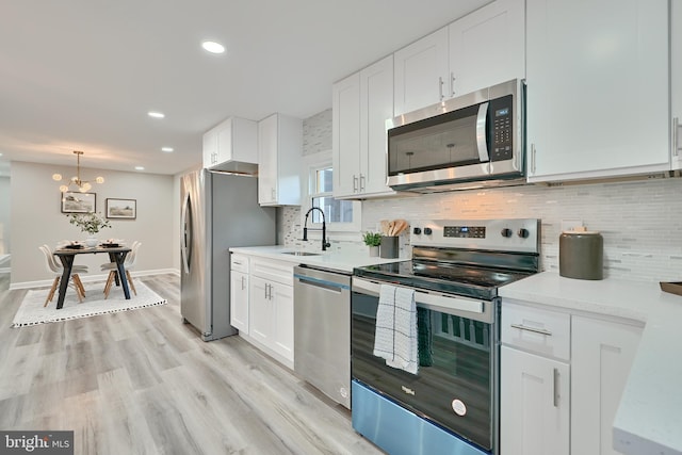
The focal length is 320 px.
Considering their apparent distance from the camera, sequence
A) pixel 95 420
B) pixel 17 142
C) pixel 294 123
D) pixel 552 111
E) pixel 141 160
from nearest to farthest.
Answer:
1. pixel 552 111
2. pixel 95 420
3. pixel 294 123
4. pixel 17 142
5. pixel 141 160

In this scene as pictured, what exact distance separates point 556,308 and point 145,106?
377 centimetres

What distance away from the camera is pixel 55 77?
8.56ft

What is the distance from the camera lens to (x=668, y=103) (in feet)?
3.95

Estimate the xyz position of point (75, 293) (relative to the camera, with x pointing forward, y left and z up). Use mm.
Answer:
(5426, 4475, -1112)

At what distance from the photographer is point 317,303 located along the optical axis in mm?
2172

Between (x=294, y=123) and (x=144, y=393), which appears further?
(x=294, y=123)

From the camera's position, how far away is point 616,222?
1.53 m

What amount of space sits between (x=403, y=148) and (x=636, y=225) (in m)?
1.21

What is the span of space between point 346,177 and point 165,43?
150cm

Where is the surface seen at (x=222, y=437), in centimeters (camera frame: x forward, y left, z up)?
(181, 67, -118)

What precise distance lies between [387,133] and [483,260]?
3.25ft

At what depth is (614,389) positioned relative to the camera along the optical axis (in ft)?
3.54

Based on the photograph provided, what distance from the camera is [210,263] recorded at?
337cm

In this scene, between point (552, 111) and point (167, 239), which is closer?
point (552, 111)

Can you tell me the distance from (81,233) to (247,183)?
5.28 m

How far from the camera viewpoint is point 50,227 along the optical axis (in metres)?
6.34

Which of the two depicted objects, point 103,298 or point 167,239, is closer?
point 103,298

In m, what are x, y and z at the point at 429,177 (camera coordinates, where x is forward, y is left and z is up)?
(1.88, -0.52, 0.29)

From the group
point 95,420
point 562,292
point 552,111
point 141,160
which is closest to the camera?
point 562,292

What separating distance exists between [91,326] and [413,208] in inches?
154

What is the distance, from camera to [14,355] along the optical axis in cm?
290

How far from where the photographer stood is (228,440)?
5.86ft
